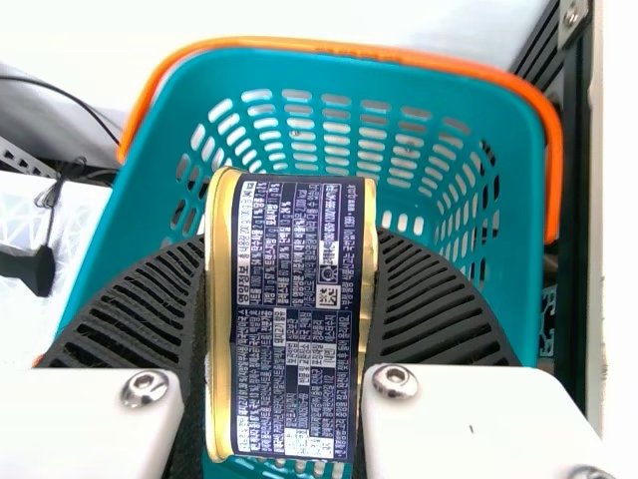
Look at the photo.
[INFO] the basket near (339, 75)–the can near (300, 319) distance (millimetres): 245
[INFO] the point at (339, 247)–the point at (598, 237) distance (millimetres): 159
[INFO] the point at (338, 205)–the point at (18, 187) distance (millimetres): 626
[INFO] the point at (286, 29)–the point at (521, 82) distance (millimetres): 255
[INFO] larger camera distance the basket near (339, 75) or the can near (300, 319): basket
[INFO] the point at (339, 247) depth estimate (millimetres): 109
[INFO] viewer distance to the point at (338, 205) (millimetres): 110
